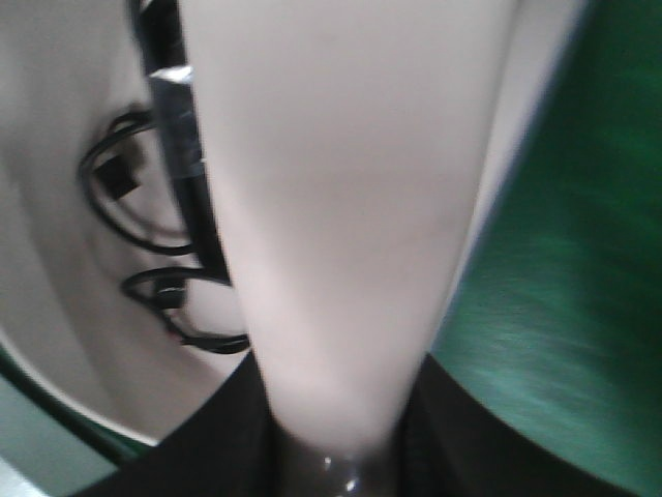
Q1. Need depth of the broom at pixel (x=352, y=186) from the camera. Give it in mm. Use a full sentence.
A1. Along the camera's viewing axis, the broom at pixel (x=352, y=186) is 75 mm out.

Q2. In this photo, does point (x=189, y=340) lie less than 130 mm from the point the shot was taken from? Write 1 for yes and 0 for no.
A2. 0

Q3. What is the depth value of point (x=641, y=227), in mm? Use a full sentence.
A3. The estimated depth of point (x=641, y=227) from the camera is 189 mm.

